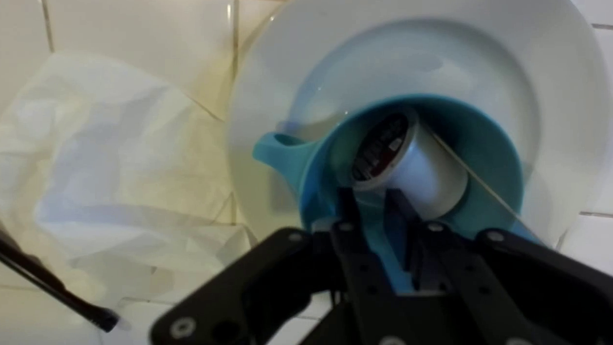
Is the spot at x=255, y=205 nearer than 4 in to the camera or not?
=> No
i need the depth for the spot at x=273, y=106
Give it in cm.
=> 19.9 cm
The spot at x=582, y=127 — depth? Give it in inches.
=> 7.6 in
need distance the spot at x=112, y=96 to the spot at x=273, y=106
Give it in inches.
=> 3.9 in
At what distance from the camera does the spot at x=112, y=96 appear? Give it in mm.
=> 212 mm
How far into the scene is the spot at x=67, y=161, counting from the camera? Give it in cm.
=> 21.0 cm
